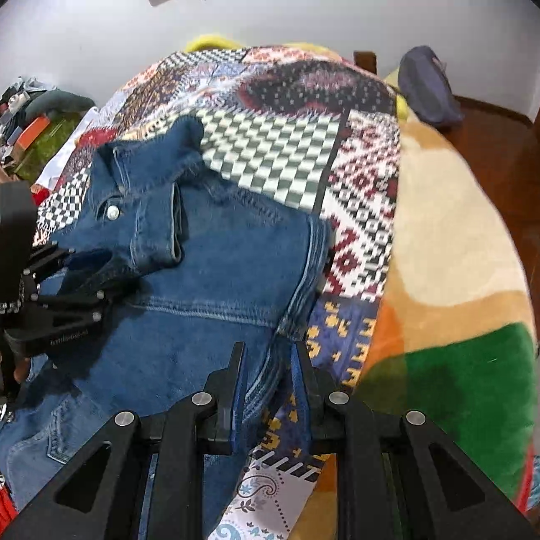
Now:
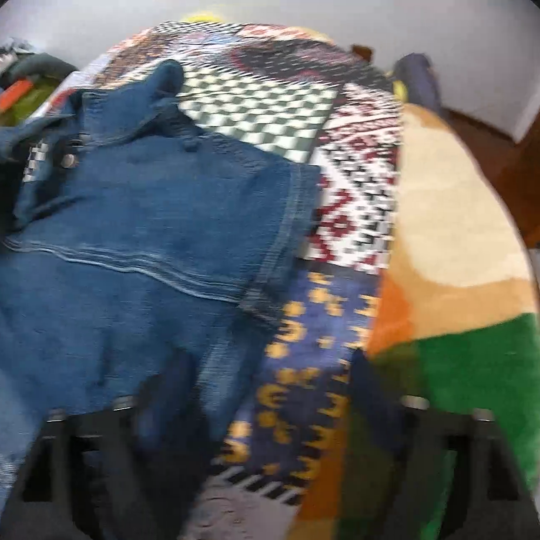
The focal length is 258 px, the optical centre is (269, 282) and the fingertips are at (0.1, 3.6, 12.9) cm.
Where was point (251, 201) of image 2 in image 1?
[276, 250]
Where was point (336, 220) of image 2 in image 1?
[345, 257]
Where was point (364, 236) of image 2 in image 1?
[368, 270]
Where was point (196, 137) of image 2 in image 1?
[223, 191]
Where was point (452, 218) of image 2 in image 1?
[444, 243]
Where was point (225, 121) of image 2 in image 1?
[244, 169]
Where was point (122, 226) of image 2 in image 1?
[173, 275]
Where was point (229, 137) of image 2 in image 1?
[251, 190]
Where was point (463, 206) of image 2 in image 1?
[455, 231]
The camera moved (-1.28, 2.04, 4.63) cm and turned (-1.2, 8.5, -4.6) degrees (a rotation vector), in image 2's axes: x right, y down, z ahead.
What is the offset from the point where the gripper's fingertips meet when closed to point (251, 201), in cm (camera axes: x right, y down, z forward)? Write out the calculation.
Same point in image 1: (276, 250)
Lens distortion: too large to triangulate
Depth: about 15.5 cm
Right of the camera = (x - centre x) * depth / focal length = (251 - 269) * 15.5 / 258 = -1.1 cm
Down from the camera = (y - centre y) * depth / focal length = (201 - 282) * 15.5 / 258 = -4.9 cm
From the fingertips = (right, down, depth) - fingertips = (-1.1, -4.9, 15.5) - (0.1, 3.6, 12.9) = (-1.2, -8.5, 2.6) cm
If I closed now, would that point be between the fingertips? no
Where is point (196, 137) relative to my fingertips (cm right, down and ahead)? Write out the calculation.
Same point in image 1: (223, 191)
Lens distortion: too large to triangulate
Depth: about 19.4 cm
Right of the camera: about -6.3 cm
Down from the camera: about -12.7 cm
From the fingertips = (right, down, depth) - fingertips = (-6.3, -12.7, 19.4) - (0.1, 3.6, 12.9) = (-6.4, -16.3, 6.5) cm
If I closed now, would that point be between the fingertips? no
